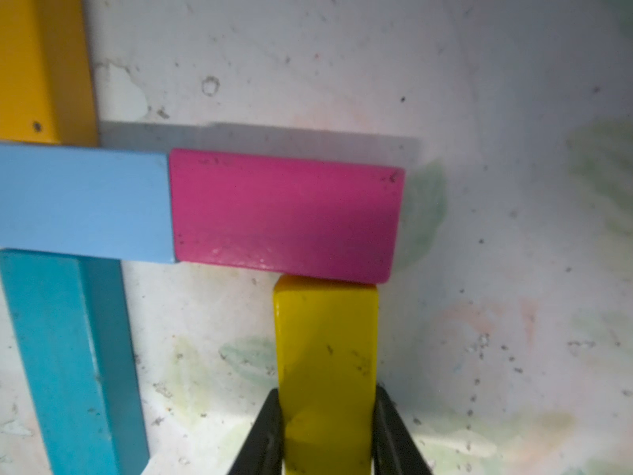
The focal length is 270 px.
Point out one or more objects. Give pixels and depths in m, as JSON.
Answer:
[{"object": "light blue block", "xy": [72, 202], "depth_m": 0.074}, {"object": "long teal block", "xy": [68, 349], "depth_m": 0.088}, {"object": "short yellow block", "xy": [325, 329], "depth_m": 0.075}, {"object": "long orange-yellow block", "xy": [6, 70], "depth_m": 0.068}, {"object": "pink block", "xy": [285, 213], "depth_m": 0.068}]

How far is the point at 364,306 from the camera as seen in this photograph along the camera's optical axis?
7.3cm

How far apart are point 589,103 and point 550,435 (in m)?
0.10

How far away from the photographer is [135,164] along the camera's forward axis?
0.230 feet

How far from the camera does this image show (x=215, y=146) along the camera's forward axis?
8.2 cm

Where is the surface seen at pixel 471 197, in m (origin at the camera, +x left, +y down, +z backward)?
(-0.045, -0.011, -0.078)

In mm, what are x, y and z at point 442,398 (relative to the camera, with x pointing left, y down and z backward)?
(-44, 53, -92)

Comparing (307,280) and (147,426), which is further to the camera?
(147,426)

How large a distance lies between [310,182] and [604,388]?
0.11m

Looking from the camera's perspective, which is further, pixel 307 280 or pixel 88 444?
pixel 88 444

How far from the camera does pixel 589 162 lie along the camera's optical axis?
2.86 inches

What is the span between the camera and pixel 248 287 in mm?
91

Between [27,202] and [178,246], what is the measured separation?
0.04 metres

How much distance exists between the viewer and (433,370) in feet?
0.29

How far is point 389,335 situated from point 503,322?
0.04 metres

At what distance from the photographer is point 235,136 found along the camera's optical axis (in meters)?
0.08

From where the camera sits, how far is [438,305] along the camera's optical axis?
0.09 meters
